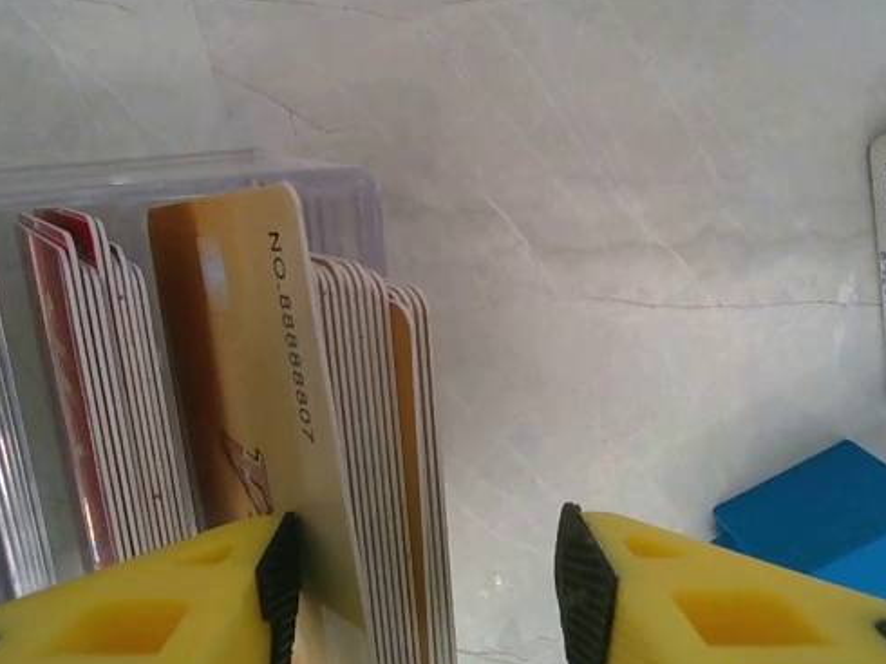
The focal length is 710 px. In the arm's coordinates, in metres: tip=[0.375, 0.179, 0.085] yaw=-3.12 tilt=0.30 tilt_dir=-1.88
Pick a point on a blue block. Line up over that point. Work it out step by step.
Blue block: at (834, 534)
Going straight down, the gripper lands at: (429, 551)
Error right in the picture ~ 0.093 m
Error up in the picture ~ -0.031 m (measured in the arm's xy plane; from this camera angle, the point appears above the landing spot)
Picture right, in the arm's axes = (cos(yaw), sin(yaw)) = (cos(-3.12), sin(-3.12)) = (-1.000, -0.022)
Picture up, in the arm's axes = (-sin(yaw), cos(yaw)) = (0.022, -1.000)
Move = error right * picture right + error up * picture up = 0.093 * (-1.000, -0.022) + (-0.031) * (0.022, -1.000) = (-0.094, 0.029) m
Goal = tip + move = (0.375, 0.179) + (-0.094, 0.029) = (0.281, 0.208) m
Length of the move = sqrt((-0.094)**2 + 0.029**2) = 0.098 m
Lined up before moving (within 0.02 m)? 0.098 >= 0.02, so no
